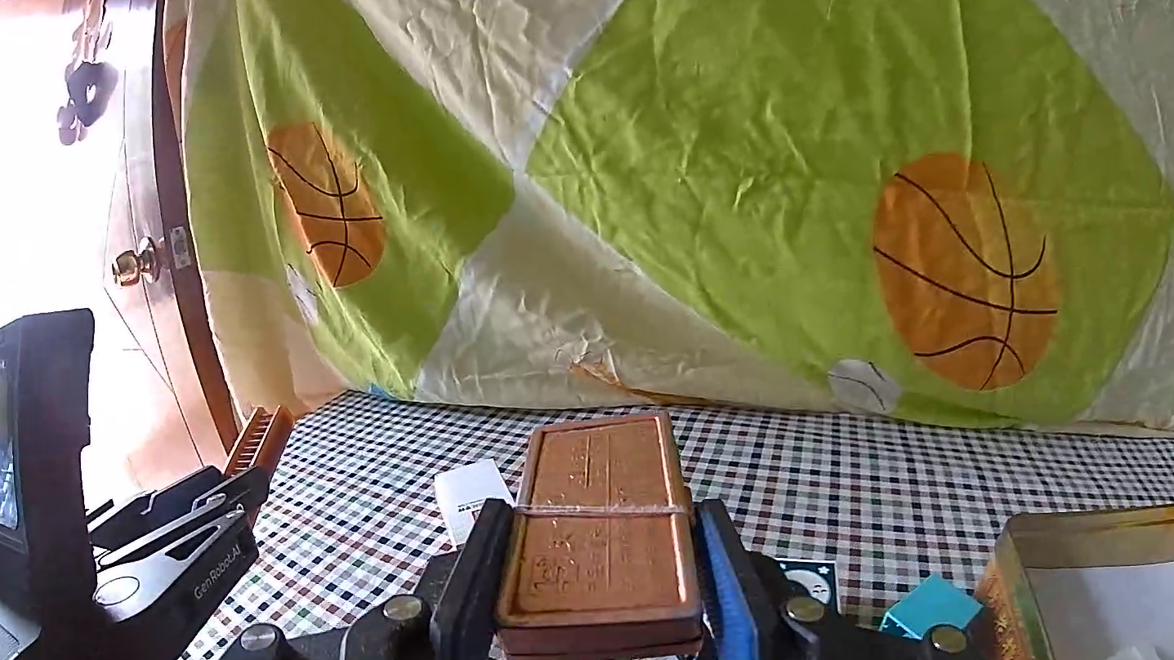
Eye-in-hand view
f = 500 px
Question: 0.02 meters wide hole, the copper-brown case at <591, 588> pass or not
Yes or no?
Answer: no

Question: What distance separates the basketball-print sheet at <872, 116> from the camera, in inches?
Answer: 9.6 inches

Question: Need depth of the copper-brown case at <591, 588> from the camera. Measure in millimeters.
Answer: 97 millimeters

